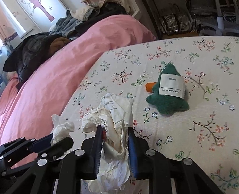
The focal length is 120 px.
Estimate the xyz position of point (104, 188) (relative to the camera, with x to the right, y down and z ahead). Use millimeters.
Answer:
(-12, 86, 93)

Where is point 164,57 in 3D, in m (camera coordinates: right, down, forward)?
(0.098, -0.086, 0.248)

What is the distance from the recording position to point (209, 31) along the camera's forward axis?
2.268 feet

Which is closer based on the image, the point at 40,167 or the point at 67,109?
the point at 40,167

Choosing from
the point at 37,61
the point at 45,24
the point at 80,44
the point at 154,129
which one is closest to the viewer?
the point at 154,129

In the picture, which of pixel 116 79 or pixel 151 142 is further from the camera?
pixel 116 79

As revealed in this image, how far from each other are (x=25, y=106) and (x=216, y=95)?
1.633 feet

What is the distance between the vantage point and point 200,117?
140 mm

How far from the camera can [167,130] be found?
6.03 inches

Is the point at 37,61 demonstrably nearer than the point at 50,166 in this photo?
No

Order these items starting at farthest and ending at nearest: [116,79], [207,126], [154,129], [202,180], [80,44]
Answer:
1. [80,44]
2. [116,79]
3. [154,129]
4. [207,126]
5. [202,180]

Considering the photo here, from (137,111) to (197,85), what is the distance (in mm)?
107

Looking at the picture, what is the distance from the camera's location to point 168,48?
0.26m

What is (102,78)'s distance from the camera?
30.5cm

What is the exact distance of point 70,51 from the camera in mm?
431

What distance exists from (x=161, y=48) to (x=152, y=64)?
6.0 cm

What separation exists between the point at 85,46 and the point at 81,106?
10.72 inches

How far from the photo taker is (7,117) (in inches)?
17.09

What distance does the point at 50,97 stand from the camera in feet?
1.04

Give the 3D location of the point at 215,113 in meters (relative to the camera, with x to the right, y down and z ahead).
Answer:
(0.130, 0.022, 0.130)

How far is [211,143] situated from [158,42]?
264mm

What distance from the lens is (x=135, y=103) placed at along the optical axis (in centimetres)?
21.0

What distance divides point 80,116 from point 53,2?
1344 mm
